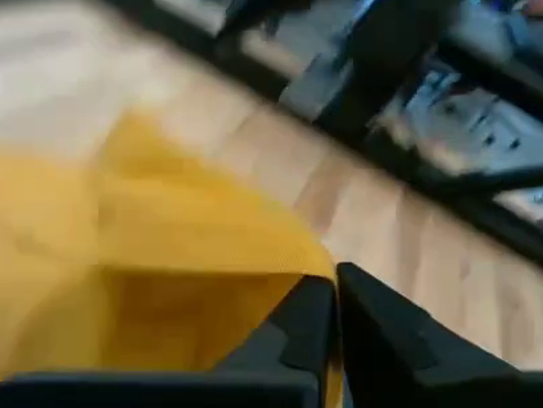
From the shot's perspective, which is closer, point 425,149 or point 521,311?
point 521,311

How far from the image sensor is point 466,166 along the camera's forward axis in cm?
63.3

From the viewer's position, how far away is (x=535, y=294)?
45.9 centimetres

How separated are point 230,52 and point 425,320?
21.03 inches

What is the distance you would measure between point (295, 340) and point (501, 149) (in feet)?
12.133

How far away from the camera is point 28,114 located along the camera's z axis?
0.347m

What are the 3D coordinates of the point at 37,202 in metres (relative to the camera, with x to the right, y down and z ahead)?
(-0.153, -0.001, 0.289)

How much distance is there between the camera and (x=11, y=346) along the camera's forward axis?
22.1 cm

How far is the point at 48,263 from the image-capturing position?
0.850ft

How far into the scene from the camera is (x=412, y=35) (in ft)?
1.360

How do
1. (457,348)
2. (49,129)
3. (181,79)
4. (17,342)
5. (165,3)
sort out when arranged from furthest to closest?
(165,3), (181,79), (49,129), (17,342), (457,348)

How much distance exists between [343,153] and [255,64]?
16.7 cm

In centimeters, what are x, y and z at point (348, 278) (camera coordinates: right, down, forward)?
(1.7, 1.6, 9.2)

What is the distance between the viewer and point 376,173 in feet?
1.664

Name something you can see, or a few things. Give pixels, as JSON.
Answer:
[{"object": "napkin", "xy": [286, 270]}]

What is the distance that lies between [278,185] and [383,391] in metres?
0.347

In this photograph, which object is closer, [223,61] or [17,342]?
[17,342]

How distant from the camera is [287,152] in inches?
18.17
